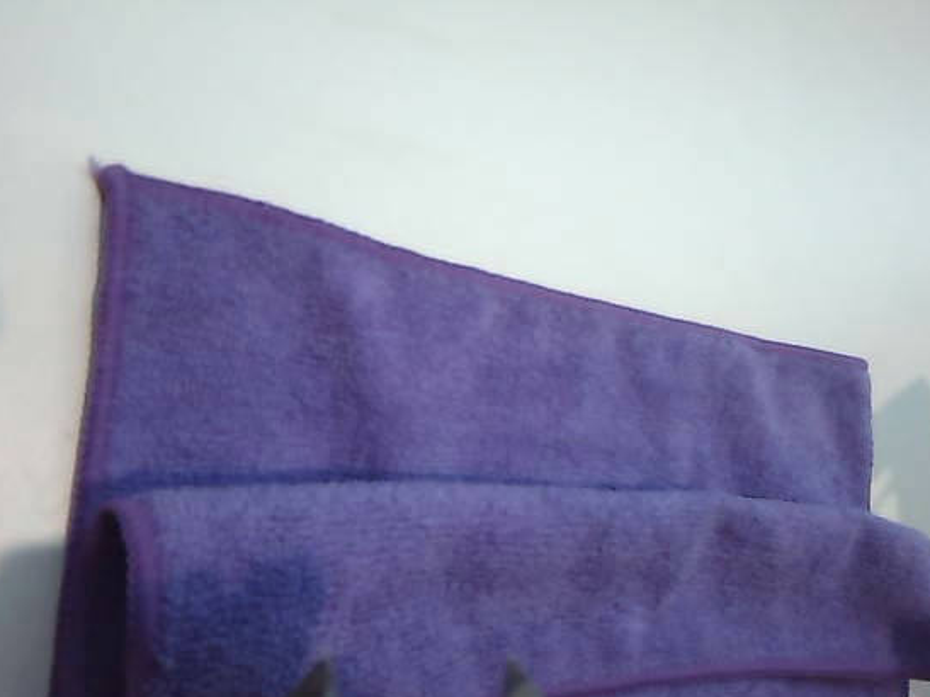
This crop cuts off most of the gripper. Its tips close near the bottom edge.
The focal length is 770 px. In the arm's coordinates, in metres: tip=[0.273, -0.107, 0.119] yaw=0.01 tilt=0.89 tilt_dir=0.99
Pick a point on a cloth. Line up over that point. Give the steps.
Cloth: at (374, 456)
Where the gripper would land: (244, 627)
Offset right in the picture: about 0.037 m
Offset up in the picture: about 0.037 m
Picture right, in the arm's axes = (cos(yaw), sin(yaw)) = (cos(0.01), sin(0.01)) = (1.000, 0.010)
Picture up, in the arm's axes = (-sin(yaw), cos(yaw)) = (-0.010, 1.000)
Move = offset right * picture right + offset up * picture up = 0.037 * (1.000, 0.010) + 0.037 * (-0.010, 1.000) = (0.037, 0.037) m
Goal = tip + move = (0.273, -0.107) + (0.037, 0.037) = (0.310, -0.070) m
Length of the move = sqrt(0.037^2 + 0.037^2) = 0.052 m
Already lined up (within 0.02 m)? 0.052 >= 0.02, so no
